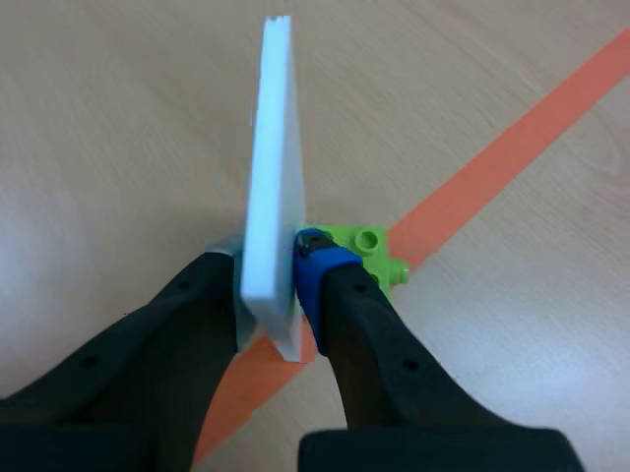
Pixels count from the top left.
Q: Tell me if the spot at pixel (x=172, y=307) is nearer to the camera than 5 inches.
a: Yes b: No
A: a
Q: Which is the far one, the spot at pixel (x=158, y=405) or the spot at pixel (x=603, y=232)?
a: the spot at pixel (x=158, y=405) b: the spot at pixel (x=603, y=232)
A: b
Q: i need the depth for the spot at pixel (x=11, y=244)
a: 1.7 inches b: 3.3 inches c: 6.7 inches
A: c
